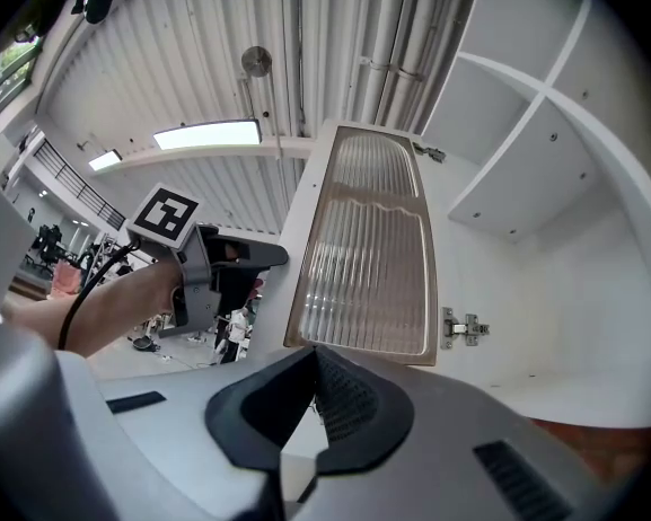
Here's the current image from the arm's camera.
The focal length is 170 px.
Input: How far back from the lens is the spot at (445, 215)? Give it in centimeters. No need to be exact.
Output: Roughly 30 cm.
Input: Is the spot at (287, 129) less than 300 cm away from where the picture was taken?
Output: Yes
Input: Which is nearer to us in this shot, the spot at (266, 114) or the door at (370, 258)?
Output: I'd say the door at (370, 258).
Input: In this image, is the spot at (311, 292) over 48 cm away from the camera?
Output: No
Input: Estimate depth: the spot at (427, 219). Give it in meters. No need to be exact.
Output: About 0.29 m.
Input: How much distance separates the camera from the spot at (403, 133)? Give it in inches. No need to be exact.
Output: Close to 17 in.
